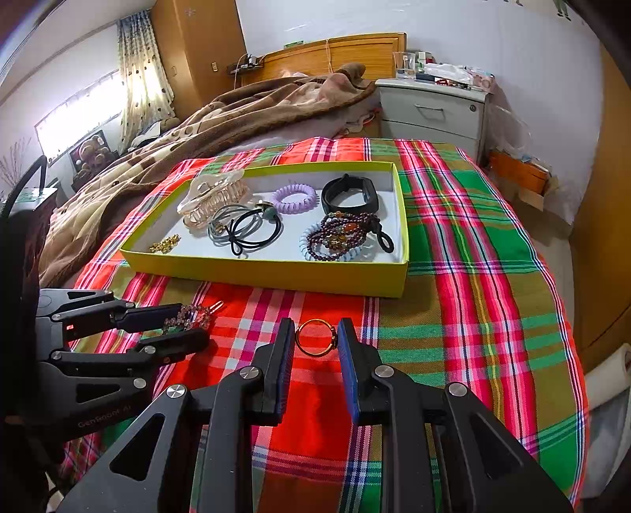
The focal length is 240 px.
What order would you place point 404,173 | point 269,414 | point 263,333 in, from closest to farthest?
point 269,414 → point 263,333 → point 404,173

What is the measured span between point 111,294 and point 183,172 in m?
0.352

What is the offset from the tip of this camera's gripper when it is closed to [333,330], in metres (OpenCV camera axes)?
(0.011, 0.004, 0.018)

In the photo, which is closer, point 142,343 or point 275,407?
point 275,407

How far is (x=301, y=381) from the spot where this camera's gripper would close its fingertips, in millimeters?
32

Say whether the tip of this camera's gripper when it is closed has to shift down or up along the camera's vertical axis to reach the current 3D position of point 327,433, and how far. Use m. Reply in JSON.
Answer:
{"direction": "down", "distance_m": 0.052}

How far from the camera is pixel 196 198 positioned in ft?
0.816

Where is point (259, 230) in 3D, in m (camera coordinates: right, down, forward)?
(-0.052, -0.034, 0.229)

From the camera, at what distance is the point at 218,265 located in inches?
6.63

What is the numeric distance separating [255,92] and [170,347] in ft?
4.913

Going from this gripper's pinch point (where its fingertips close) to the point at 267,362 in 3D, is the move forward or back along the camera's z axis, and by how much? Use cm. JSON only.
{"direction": "back", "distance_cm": 4.4}

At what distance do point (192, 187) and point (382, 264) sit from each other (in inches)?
9.10

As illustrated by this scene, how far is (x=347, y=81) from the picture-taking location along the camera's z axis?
0.722m

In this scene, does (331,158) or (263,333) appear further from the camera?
(331,158)

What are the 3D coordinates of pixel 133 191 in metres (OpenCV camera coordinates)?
(-0.422, -0.174, 0.436)

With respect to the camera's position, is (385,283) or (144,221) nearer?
(385,283)

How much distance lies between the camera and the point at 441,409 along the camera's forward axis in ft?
0.201

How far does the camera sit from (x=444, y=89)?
551mm

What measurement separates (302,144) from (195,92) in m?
1.869

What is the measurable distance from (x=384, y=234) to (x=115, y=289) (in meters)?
0.284

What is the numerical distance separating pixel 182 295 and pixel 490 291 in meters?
0.251

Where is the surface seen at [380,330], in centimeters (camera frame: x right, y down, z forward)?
(4.2, 4.1, 14.5)

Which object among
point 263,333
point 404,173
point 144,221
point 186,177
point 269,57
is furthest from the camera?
point 269,57

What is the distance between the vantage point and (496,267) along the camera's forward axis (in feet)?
0.516

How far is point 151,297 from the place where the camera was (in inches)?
7.68

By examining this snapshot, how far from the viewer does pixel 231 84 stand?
1549 millimetres

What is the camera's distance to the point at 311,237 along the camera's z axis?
0.195 meters
